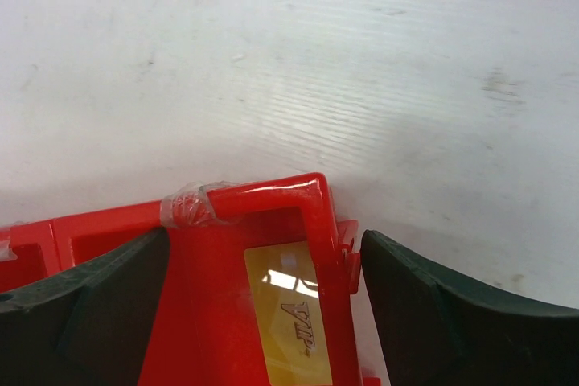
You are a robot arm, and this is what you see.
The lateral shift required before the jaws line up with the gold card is 0.009 m to the right.
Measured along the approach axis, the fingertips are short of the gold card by 0.009 m.
